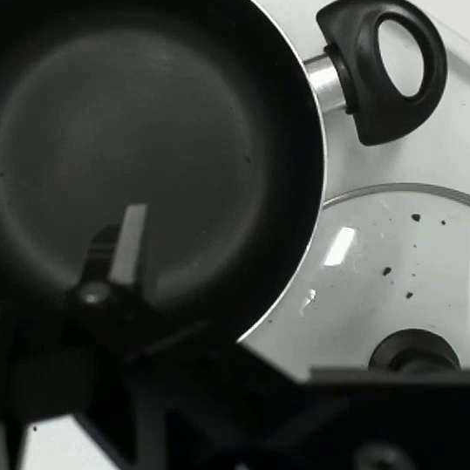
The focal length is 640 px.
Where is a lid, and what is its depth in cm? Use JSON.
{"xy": [399, 275], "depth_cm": 45.8}
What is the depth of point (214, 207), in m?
0.469
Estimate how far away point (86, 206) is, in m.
0.471
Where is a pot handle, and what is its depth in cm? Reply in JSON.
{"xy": [352, 85], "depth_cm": 35.9}
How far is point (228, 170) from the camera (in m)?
0.467
